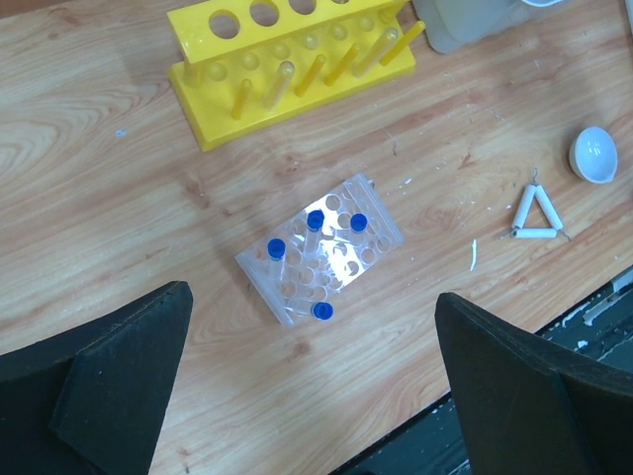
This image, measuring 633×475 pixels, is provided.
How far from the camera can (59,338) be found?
93mm

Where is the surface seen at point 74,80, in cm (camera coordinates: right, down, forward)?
(-20.2, -13.1, 35.3)

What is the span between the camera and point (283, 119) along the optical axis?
1.317 ft

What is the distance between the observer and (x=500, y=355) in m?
0.097

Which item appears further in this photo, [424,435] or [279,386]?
[424,435]

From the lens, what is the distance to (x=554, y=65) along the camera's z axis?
0.507 metres

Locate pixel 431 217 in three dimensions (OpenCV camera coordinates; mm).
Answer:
(119, -21, 442)

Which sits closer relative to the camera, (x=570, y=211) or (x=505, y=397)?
(x=505, y=397)

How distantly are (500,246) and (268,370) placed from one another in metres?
0.280

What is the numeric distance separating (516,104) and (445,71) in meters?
0.096

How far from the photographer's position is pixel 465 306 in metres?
0.125

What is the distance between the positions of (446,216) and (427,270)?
0.201 ft

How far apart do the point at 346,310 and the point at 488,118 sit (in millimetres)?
266

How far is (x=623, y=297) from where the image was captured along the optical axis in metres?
0.511

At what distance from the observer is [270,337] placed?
385mm

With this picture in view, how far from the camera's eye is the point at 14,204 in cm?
33.3

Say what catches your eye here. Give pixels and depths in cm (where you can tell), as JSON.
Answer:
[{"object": "yellow rack", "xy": [292, 59]}, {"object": "white round dish", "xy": [593, 154], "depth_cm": 49.0}, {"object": "white triangle", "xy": [535, 215], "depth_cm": 48.1}, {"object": "clear rack", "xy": [318, 252]}]
